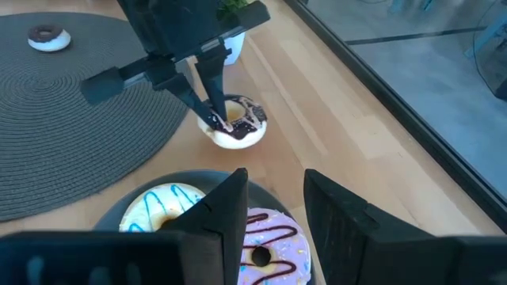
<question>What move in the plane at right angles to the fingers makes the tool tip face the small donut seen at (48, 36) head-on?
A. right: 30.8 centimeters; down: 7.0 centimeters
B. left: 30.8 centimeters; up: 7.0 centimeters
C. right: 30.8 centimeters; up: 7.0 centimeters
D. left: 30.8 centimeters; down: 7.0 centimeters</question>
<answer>B</answer>
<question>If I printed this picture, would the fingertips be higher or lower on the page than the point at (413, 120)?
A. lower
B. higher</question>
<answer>A</answer>
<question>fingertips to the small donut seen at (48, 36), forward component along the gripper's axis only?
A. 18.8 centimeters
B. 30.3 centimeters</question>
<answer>B</answer>
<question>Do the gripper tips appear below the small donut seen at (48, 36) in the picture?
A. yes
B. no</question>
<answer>A</answer>
